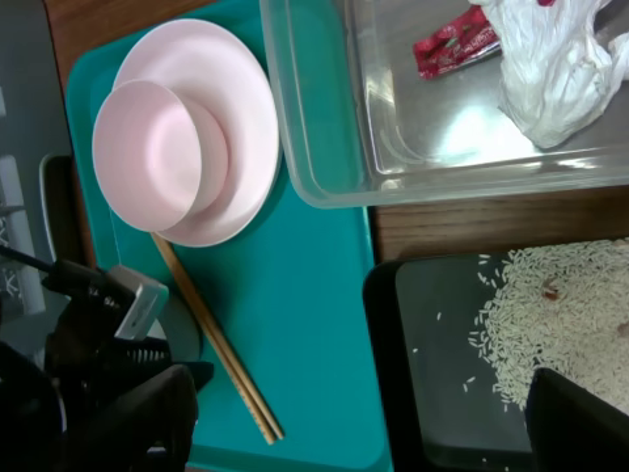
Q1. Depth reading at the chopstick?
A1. 39.1 centimetres

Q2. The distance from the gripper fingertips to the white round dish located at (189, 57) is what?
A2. 36.1 centimetres

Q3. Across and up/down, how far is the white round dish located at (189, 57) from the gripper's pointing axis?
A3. 14.9 centimetres left, then 5.9 centimetres up

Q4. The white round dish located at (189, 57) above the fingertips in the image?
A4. yes

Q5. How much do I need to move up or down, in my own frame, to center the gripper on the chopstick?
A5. 22.6 centimetres down

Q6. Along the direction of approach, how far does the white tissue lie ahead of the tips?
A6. 15.9 centimetres

